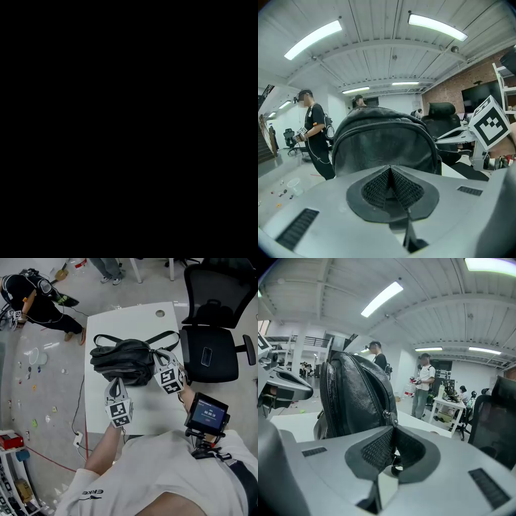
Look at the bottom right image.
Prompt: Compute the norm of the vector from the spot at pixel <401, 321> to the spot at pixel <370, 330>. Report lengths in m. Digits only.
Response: 1.3

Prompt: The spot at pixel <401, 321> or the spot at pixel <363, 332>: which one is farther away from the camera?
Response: spot at pixel <363, 332>

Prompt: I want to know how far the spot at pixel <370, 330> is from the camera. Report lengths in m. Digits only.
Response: 2.7

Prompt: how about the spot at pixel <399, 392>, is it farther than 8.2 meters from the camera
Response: no

